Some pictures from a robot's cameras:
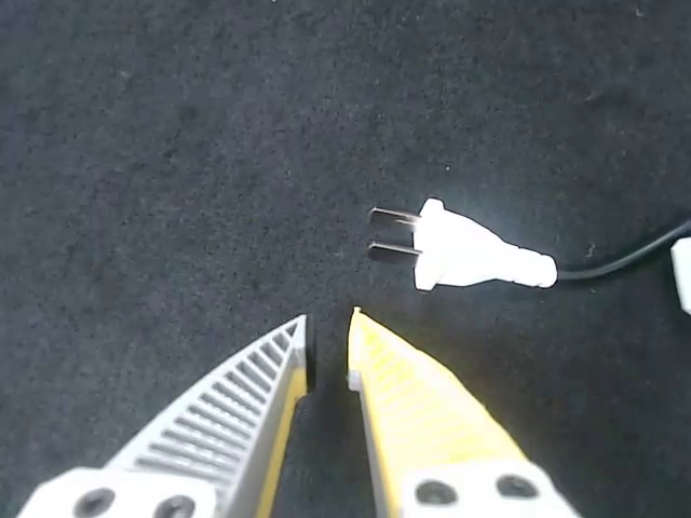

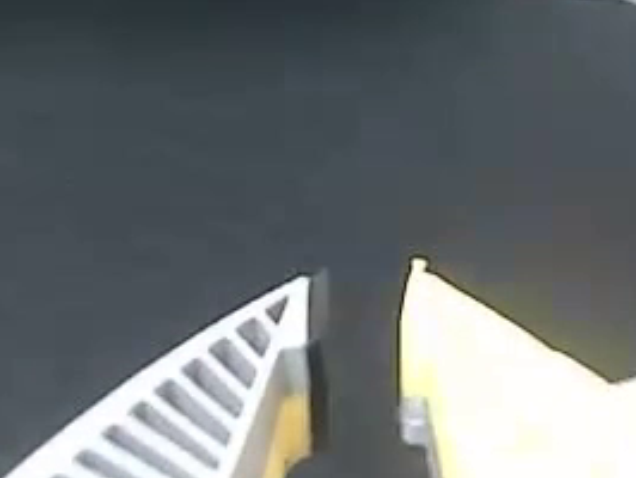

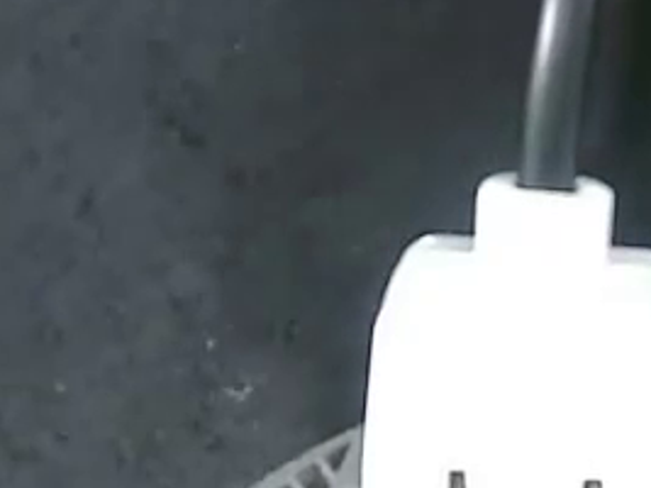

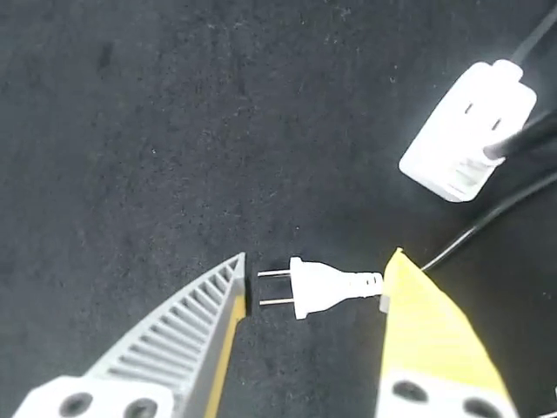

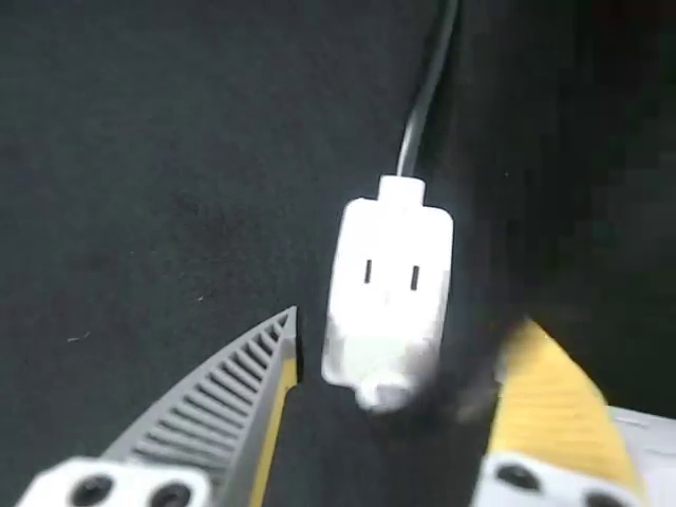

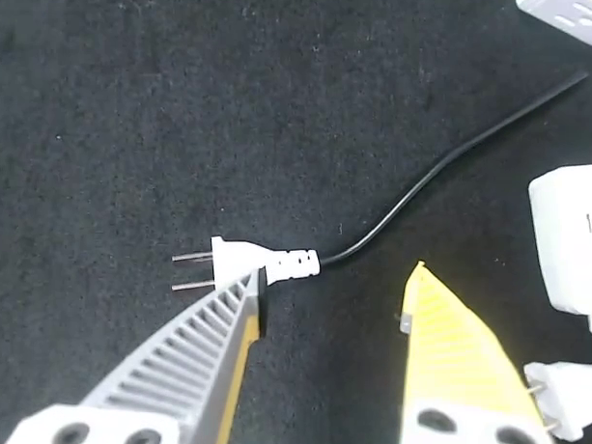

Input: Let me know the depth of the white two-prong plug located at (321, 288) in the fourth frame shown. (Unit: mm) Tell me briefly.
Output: Close to 162 mm.
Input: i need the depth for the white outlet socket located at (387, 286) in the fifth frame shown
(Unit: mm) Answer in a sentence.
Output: That's 122 mm.
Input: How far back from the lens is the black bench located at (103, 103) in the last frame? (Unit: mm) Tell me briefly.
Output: 180 mm from the camera.
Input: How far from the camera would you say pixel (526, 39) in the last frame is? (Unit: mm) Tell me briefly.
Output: Depth: 178 mm.
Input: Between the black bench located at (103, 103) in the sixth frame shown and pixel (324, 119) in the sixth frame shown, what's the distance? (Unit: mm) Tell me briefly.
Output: Looks like 91 mm.
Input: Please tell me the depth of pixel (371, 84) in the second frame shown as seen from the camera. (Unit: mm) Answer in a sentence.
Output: It's about 424 mm away.
